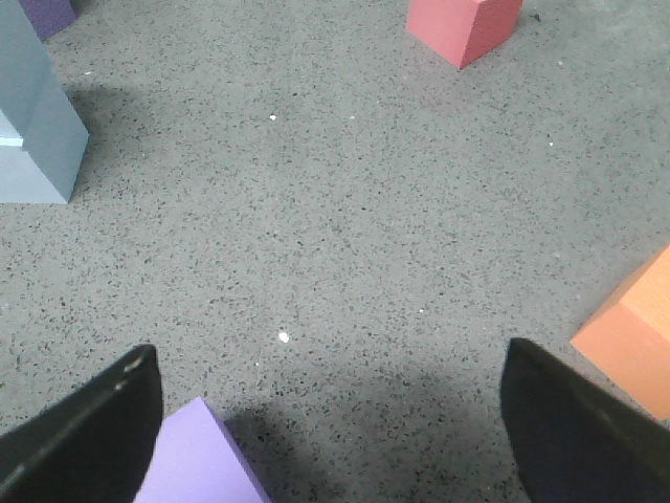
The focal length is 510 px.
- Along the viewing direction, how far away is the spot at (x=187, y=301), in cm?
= 31.0
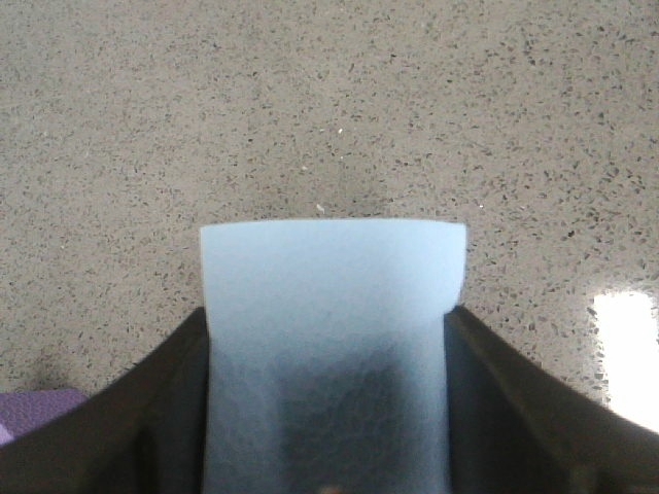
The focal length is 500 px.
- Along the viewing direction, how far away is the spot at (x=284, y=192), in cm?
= 26.6
